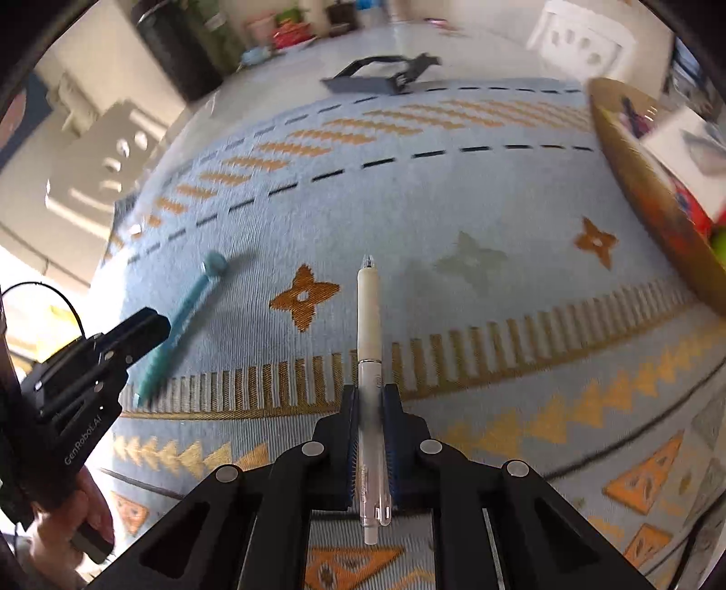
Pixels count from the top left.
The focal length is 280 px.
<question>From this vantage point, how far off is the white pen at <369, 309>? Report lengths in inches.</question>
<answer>5 in</answer>
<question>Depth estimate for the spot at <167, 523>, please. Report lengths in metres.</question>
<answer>0.04 m</answer>
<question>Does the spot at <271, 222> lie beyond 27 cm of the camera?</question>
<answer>nope</answer>
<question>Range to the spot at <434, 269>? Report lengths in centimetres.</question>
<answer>15 cm</answer>
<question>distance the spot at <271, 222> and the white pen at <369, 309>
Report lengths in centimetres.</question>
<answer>11 cm</answer>
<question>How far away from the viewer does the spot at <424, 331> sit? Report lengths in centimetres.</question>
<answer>14 cm</answer>
